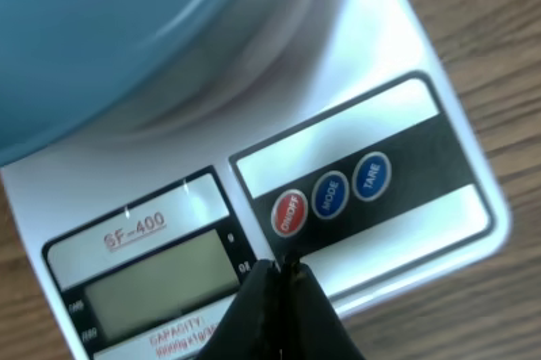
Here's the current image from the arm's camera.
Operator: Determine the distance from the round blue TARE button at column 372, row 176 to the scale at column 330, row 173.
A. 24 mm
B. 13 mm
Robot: B
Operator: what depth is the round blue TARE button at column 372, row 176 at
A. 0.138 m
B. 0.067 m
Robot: A
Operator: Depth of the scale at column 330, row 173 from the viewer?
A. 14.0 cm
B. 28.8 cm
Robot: A
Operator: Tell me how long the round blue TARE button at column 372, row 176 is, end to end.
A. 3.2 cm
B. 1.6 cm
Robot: B
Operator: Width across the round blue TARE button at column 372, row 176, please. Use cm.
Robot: 1.1 cm
